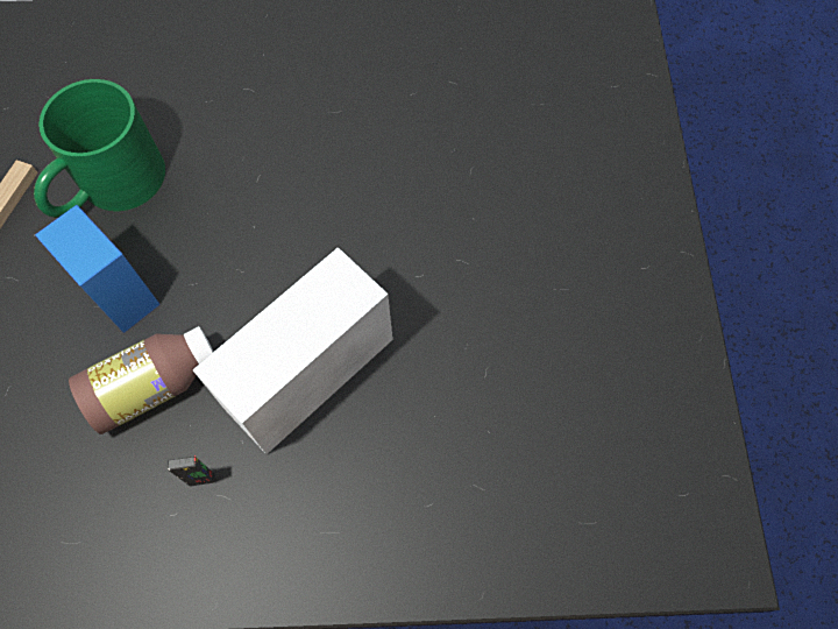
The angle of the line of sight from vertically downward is 24 degrees.
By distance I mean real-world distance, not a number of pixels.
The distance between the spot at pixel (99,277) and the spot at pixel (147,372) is 7.8 cm.
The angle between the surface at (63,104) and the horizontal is 90 degrees.
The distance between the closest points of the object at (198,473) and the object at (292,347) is 3.8 cm.
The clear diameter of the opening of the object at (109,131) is 7.1 cm.
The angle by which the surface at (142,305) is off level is 90 degrees.
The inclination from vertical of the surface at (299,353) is 90 degrees.
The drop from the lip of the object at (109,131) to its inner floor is 8.2 cm.
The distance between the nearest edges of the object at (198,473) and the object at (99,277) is 13.9 cm.
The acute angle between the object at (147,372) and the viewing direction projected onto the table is 61 degrees.
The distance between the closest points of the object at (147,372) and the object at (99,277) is 3.1 cm.
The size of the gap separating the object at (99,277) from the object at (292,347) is 10.9 cm.
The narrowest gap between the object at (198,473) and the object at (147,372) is 5.7 cm.
